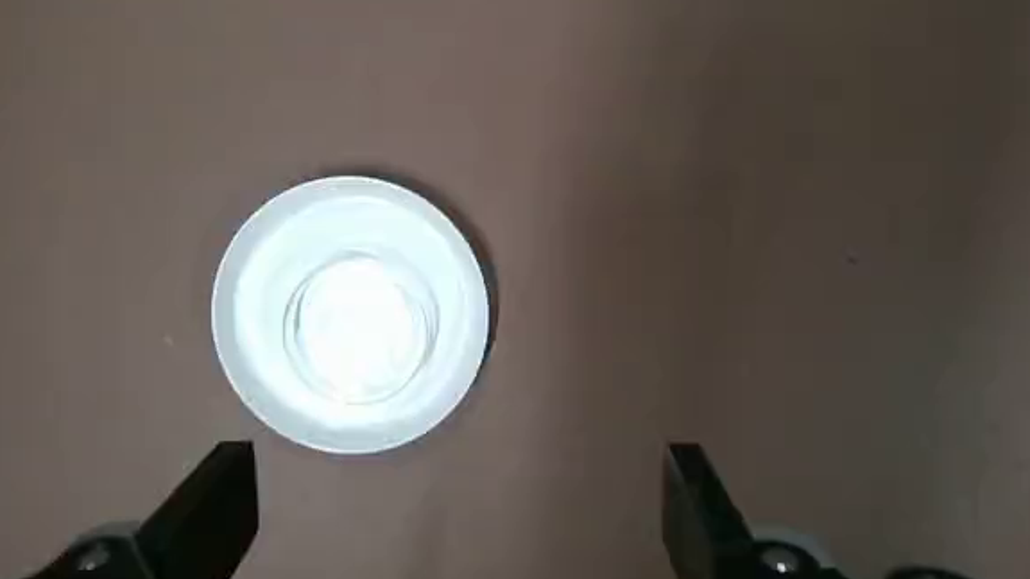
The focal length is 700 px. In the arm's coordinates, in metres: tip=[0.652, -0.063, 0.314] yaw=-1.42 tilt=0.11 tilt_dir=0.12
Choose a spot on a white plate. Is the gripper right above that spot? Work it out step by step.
White plate: at (351, 307)
Going straight down, the gripper lands at: (495, 294)
Gap right in the image: about -0.097 m
Gap up in the image: about -0.008 m
Image right, in the arm's axes = (cos(yaw), sin(yaw)) = (cos(-1.42), sin(-1.42)) = (0.150, -0.989)
Image up, in the arm's axes = (-sin(yaw), cos(yaw)) = (0.989, 0.150)
Move = gap right * image right + gap up * image up = -0.097 * (0.150, -0.989) + (-0.008) * (0.989, 0.150) = (-0.022, 0.095) m
Goal = tip + move = (0.652, -0.063) + (-0.022, 0.095) = (0.630, 0.032) m
Distance to move = sqrt((-0.022)^2 + 0.095^2) = 0.098 m
Lined up (within 0.02 m)? 0.098 >= 0.02, so no
